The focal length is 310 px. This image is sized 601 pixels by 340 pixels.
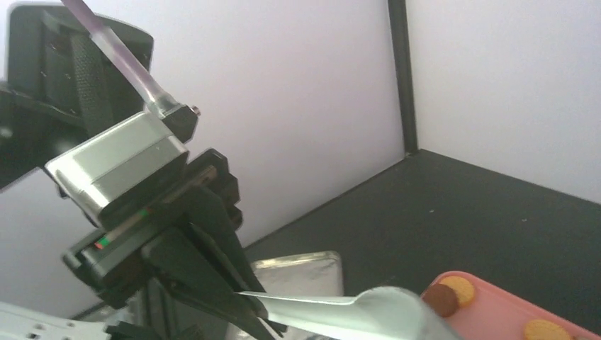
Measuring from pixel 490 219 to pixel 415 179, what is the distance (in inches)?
7.90

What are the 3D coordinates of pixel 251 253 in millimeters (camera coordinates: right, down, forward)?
(-96, 175, 652)

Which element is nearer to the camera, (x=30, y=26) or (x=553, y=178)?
(x=30, y=26)

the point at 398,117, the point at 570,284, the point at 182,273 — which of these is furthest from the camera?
the point at 398,117

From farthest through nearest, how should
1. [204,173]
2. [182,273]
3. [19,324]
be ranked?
[19,324] > [204,173] > [182,273]

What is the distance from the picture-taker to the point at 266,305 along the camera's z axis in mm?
157

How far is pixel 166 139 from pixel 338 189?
2.389 ft

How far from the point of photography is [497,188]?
63.0cm

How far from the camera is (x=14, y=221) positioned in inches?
20.38

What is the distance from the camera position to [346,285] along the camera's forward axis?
1.693 feet

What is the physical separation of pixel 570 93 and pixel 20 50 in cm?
70.2

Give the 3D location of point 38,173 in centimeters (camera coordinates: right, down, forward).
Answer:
(-43.6, 0.4, 51.2)

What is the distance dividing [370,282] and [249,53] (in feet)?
1.594

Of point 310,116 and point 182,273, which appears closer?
point 182,273

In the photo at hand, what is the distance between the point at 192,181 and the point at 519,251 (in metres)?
0.530

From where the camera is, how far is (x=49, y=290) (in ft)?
1.896

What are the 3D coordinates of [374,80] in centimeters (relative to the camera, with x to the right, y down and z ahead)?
(19.6, -23.0, 77.6)

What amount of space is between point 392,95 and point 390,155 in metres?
0.171

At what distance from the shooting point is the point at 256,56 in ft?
2.037

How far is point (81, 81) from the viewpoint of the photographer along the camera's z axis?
0.168 metres

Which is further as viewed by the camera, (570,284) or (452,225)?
(452,225)

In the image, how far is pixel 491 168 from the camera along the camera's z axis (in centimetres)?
70.4

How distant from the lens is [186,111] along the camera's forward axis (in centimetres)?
13.9
